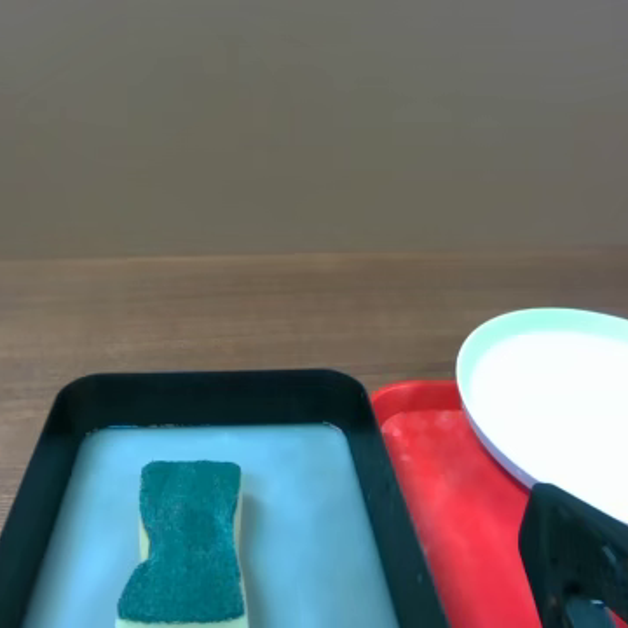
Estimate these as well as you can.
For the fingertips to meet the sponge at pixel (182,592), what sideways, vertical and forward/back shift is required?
Left 23 mm, down 135 mm, forward 90 mm
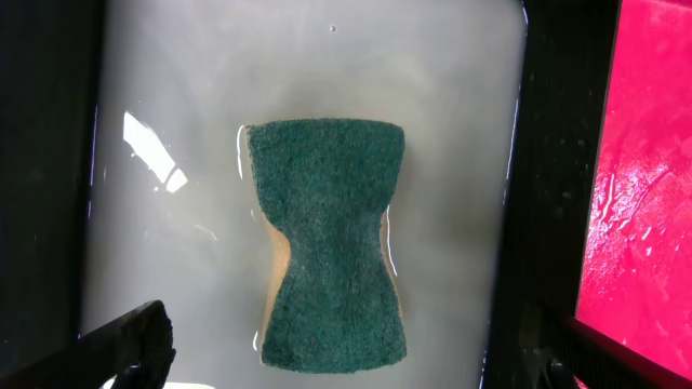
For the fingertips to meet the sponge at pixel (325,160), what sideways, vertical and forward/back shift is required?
Left 6 mm, up 31 mm, forward 39 mm
